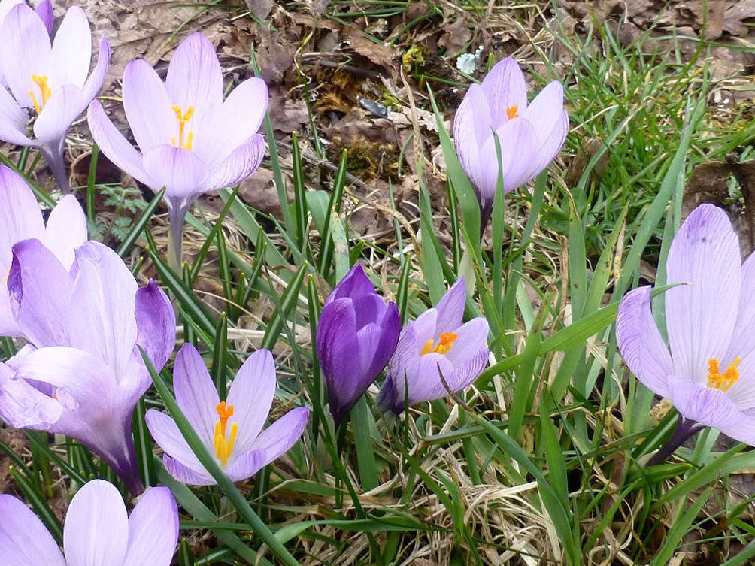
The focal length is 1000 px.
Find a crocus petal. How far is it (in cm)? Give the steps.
Pixel: (702, 290)
Opposite edges: (693, 375), (711, 205)
Apparent size = √((711 - 693)² + (375 - 205)²) = 171 px
Actual size ≈ 3.7 cm
Distance = focal length × actual size / apparent size = 1000 × 3.7 / 171 = 21.6 cm
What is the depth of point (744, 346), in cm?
21.8
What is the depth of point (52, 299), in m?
0.197
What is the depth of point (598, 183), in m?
0.354
